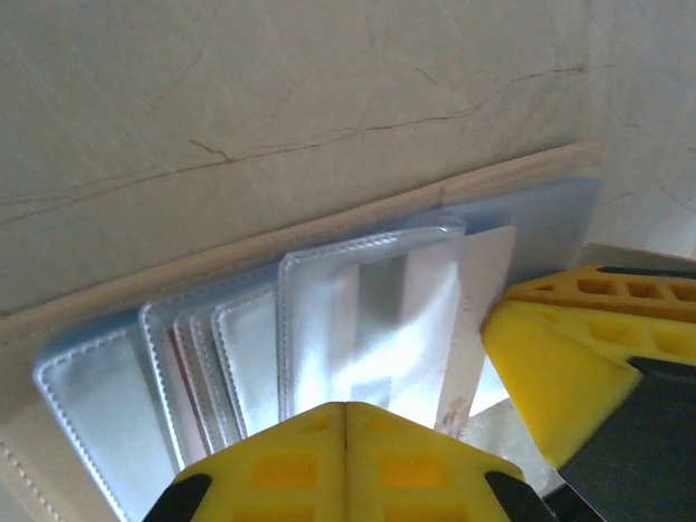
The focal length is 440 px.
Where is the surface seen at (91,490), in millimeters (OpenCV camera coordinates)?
(-59, 52, 98)

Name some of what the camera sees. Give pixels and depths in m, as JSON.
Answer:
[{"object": "white card", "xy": [485, 283], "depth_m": 0.126}, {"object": "top sleeve", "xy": [370, 325], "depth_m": 0.112}]

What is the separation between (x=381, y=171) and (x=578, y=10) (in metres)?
0.062

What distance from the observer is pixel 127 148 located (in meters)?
0.068

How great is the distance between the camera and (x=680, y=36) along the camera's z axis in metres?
0.130

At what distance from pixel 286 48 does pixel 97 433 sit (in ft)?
0.273

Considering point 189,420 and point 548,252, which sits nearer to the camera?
point 189,420

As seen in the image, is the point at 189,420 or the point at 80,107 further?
the point at 189,420

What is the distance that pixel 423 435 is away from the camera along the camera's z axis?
7.4 cm

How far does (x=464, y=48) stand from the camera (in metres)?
0.092

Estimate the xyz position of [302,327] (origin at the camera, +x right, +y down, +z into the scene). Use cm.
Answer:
(-1.0, 1.5, 10.1)

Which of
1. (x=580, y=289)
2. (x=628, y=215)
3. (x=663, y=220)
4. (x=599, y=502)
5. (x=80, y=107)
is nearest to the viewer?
(x=80, y=107)

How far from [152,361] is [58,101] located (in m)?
0.049

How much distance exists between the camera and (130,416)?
9.0cm

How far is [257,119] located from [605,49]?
0.322ft

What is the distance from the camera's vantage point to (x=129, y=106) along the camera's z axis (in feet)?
0.214

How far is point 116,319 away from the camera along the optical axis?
3.15 inches

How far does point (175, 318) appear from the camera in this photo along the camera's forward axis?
0.084 m
